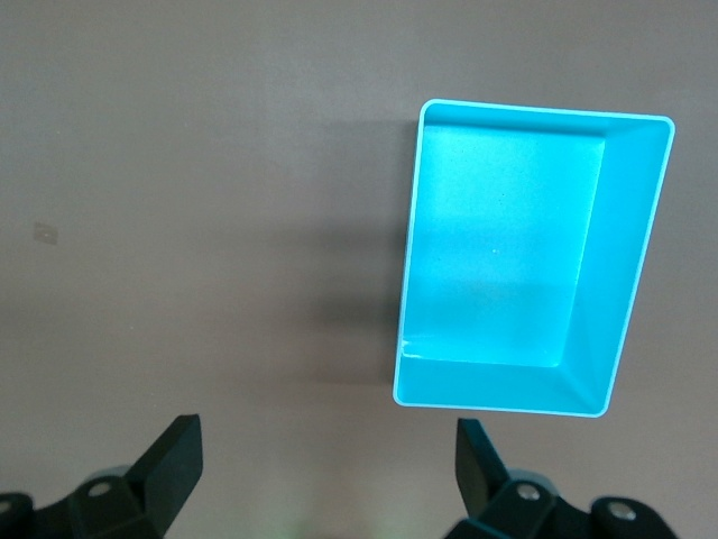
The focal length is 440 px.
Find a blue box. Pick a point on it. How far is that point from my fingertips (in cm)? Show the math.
Where the fingertips would meet: at (333, 429), depth ≈ 16.4 cm
Blue box: at (534, 201), depth ≈ 52.6 cm
Forward = object depth - fingertip depth = 52.6 - 16.4 = 36.2 cm
Right of the fingertips ≈ 22.1 cm
Down from the fingertips ≈ -14.4 cm
Distance = sqrt(forward^2 + right^2 + down^2) = sqrt(36.2^2 + 22.1^2 + (-14.4)^2) = 44.8 cm
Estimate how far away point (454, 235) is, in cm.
53.7
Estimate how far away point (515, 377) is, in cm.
54.7
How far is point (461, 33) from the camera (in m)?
0.482
